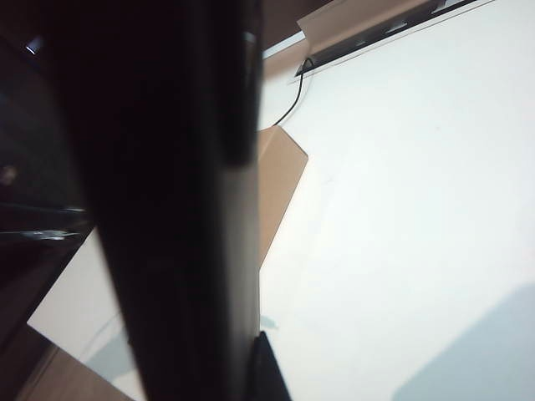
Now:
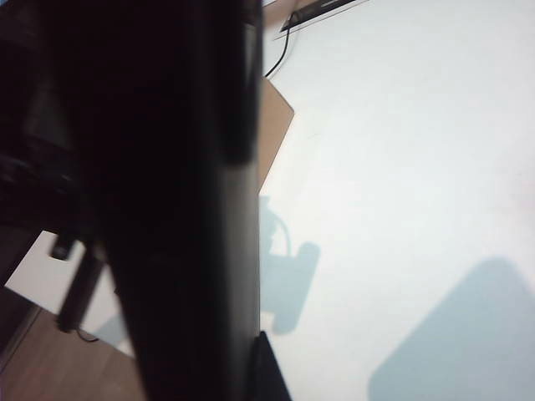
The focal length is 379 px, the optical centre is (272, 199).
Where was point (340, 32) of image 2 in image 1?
[353, 78]
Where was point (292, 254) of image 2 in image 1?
[305, 309]
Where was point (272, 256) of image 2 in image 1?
[285, 309]
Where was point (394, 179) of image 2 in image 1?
[408, 232]
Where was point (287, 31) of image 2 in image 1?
[300, 76]
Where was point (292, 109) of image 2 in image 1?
[306, 154]
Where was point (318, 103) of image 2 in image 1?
[331, 149]
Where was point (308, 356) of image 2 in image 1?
out of view
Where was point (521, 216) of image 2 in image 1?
out of view
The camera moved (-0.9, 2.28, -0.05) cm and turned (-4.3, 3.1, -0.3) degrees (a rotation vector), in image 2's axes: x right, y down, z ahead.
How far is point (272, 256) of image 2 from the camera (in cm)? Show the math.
Match in image 1: (285, 309)
Lens distortion: small
Corrected for the turn = (285, 309) rotated by (4.3, -3.1, 0.3) degrees = (264, 279)
Shift in y = 279 - 256 = 23 px
Pixels from centre = 279 - 199 = 80 px
Depth = (focal length * move down - pixels from centre * move ahead) / shift = (379 * 2.28 - 80 * (-0.05)) / 23 = (864.12 - (-4)) / 23 = 868.12 / 23 = 37.7 cm
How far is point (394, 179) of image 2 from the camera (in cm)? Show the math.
Match in image 1: (408, 232)
Lens distortion: small
Corrected for the turn = (408, 232) rotated by (4.3, -3.1, 0.3) degrees = (385, 204)
Shift in y = 204 - 179 = 25 px
Pixels from centre = 204 - 199 = 5 px
Depth = (focal length * move down - pixels from centre * move ahead) / shift = (379 * 2.28 - 5 * (-0.05)) / 25 = (864.12 - (-0.25)) / 25 = 864.37 / 25 = 34.6 cm
